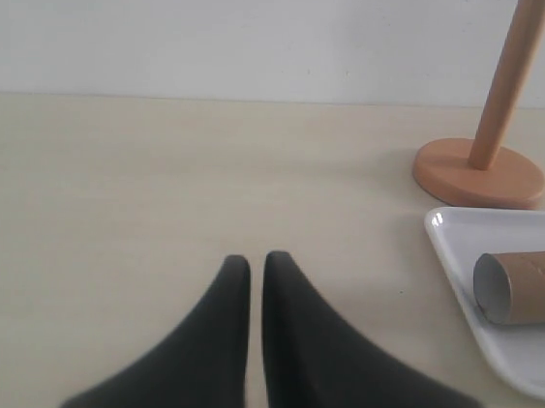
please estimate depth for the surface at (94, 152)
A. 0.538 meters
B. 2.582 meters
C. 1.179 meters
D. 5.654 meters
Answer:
A.
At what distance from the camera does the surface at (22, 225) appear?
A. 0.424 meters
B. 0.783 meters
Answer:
A.
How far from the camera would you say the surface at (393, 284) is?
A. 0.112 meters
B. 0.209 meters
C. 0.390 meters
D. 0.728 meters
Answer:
C.
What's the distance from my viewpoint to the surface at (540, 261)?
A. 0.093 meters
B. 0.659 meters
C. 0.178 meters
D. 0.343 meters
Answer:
D.
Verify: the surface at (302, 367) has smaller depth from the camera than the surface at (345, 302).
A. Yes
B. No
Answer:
A.
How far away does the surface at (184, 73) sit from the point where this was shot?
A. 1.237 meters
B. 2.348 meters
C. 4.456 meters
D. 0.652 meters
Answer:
D.
